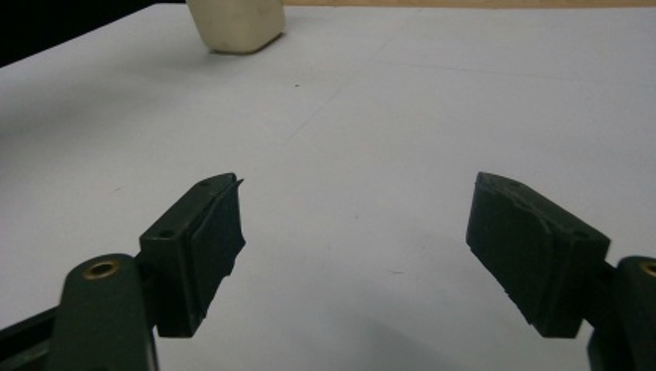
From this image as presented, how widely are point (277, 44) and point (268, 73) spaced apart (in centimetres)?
7.4

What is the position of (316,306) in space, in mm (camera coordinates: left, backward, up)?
(5, -142, -51)

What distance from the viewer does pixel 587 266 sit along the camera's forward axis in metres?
0.065

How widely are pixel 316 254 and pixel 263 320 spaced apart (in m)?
0.038

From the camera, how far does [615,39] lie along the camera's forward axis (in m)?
0.269

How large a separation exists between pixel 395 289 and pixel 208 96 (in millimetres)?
245

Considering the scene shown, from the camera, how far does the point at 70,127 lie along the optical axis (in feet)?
0.977

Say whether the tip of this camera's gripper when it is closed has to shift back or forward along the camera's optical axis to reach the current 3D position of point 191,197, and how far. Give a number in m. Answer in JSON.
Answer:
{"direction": "back", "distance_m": 0.030}

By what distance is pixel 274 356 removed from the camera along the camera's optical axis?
0.129m

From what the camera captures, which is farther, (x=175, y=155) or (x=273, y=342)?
(x=175, y=155)

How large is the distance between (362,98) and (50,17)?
713 millimetres

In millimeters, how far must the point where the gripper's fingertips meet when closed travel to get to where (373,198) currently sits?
72

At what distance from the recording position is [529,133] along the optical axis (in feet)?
0.665

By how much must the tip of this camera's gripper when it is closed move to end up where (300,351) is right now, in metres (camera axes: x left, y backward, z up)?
(0.019, -0.016, -0.058)

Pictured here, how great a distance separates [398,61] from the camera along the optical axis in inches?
11.77

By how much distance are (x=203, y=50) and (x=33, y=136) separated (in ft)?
0.631

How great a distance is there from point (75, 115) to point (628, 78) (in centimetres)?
45.4

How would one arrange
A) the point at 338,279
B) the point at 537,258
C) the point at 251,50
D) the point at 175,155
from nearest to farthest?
the point at 537,258 < the point at 338,279 < the point at 175,155 < the point at 251,50

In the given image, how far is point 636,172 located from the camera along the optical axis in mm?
170

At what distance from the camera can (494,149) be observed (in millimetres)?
197

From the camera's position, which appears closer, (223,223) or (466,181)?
(223,223)

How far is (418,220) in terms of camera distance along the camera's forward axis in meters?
0.167

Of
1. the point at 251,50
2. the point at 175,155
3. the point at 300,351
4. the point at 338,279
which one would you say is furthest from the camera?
the point at 251,50

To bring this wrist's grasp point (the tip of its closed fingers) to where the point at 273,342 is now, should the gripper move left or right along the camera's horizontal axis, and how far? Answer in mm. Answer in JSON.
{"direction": "left", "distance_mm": 30}

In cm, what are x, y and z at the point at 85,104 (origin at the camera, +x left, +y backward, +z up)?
(23.9, -33.1, 8.0)

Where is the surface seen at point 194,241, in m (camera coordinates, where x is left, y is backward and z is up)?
(0.028, -0.070, -0.012)

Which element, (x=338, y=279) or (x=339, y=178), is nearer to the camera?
(x=338, y=279)
